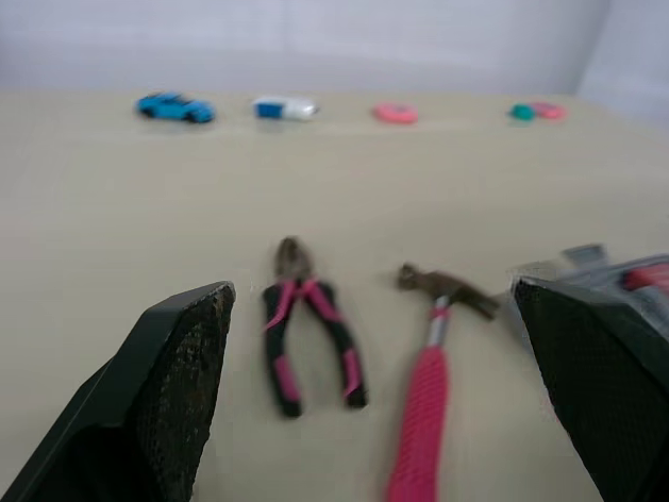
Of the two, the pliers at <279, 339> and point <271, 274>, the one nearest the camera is the pliers at <279, 339>.
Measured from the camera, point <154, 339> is 67 mm away.
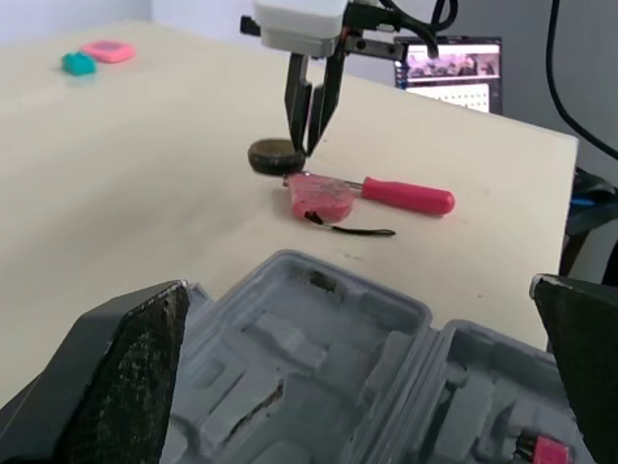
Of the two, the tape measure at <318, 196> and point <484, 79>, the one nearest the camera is the tape measure at <318, 196>.
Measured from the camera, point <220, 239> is 396 mm away.
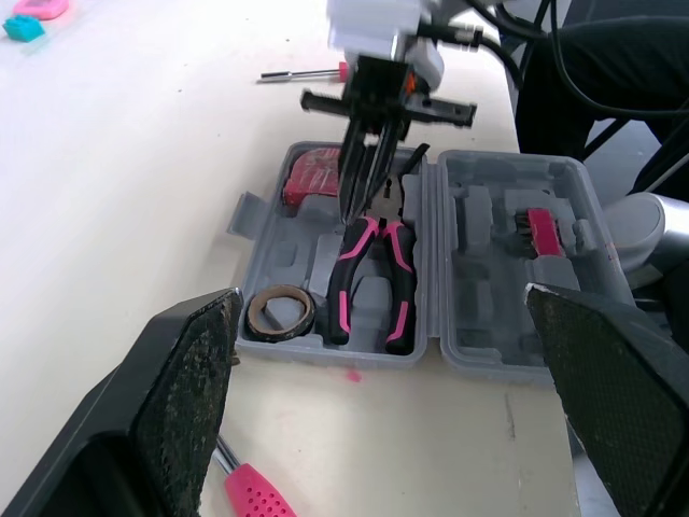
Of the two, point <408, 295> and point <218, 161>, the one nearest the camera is point <408, 295>.
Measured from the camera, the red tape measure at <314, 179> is 332 mm away.
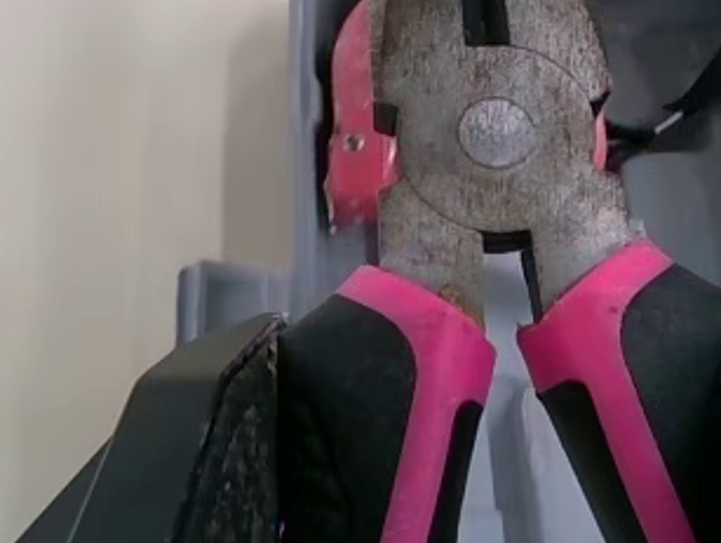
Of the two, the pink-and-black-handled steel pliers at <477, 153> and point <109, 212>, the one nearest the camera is the pink-and-black-handled steel pliers at <477, 153>.
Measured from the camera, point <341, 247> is 185 mm away.
